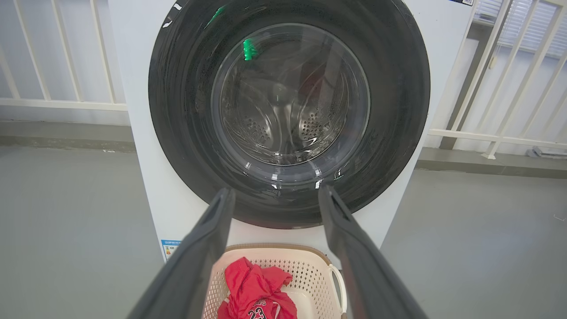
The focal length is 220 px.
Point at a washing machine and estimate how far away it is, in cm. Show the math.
Position in the image: (284, 89)
Endpoints: (133, 132), (425, 132)
Size in pixels = 425 - 133 = 292 px
Physical size ~ 52.4 cm
Distance from the camera = focal length * physical size / size in pixels = 220 * 52.4 / 292 = 39.5 cm
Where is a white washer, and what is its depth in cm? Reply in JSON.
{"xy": [142, 17], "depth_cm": 30.9}
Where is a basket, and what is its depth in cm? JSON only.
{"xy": [312, 290], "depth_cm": 54.5}
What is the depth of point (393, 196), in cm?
50.5
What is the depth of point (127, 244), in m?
0.652
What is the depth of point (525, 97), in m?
1.170
